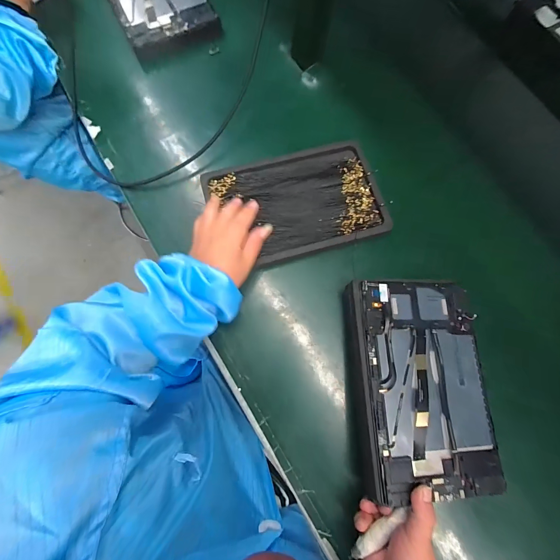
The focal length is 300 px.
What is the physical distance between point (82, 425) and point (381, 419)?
283 millimetres

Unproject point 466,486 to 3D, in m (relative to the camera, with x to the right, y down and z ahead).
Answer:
(0.205, 0.228, 0.325)

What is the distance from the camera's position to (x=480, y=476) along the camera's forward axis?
32.8 centimetres

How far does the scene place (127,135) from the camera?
0.473 meters

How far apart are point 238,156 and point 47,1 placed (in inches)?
18.16

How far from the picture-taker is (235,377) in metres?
0.386

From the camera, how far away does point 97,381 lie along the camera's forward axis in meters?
0.241

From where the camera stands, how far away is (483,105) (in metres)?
0.622

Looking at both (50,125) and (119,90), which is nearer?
(119,90)

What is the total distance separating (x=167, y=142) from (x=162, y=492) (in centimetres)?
48.6

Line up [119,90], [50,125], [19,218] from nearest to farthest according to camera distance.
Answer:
[119,90] → [50,125] → [19,218]

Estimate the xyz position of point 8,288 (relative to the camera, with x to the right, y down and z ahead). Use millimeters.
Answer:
(-1105, 34, 1203)

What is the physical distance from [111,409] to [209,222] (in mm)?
211

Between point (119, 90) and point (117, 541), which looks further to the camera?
point (119, 90)

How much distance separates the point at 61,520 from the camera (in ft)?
0.520

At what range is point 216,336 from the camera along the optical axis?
1.296 ft

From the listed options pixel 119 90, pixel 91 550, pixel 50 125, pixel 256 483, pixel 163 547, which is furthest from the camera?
pixel 50 125

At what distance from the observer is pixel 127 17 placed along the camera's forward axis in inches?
19.41

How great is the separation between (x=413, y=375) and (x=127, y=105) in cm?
58.9

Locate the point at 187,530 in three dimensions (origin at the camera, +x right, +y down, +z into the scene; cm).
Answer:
(-6.4, 17.3, 20.4)

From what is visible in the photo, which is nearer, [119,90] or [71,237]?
[119,90]

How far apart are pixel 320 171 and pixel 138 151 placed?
0.289 metres

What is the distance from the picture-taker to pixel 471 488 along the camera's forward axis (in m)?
0.324
